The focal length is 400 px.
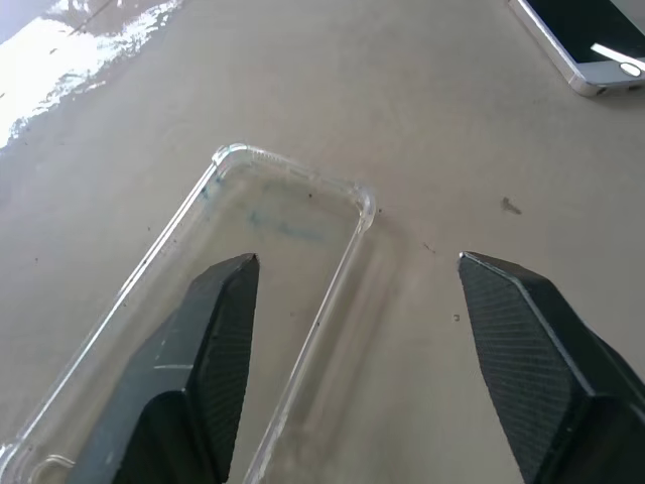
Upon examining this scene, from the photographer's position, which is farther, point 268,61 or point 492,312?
point 268,61

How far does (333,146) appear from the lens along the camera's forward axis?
0.539 ft

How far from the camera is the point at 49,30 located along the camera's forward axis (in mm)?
196

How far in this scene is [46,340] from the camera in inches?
4.72

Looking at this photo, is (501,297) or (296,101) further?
(296,101)

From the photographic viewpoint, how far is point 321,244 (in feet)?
0.467

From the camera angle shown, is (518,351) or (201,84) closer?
(518,351)

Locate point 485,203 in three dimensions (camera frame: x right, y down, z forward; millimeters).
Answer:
(63, -16, 154)

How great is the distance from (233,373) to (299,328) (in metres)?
0.053

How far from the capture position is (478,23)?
215 mm

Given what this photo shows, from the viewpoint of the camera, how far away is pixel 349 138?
16.7 centimetres

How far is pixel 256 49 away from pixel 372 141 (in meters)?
0.079

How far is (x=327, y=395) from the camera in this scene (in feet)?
0.381

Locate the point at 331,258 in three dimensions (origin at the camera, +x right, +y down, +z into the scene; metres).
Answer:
(0.003, 0.005, 0.140)

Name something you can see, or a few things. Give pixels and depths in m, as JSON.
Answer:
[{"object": "case", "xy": [287, 203], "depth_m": 0.150}]

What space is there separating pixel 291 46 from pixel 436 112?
0.261ft

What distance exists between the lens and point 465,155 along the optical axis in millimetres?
166

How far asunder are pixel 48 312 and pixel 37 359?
0.049 feet
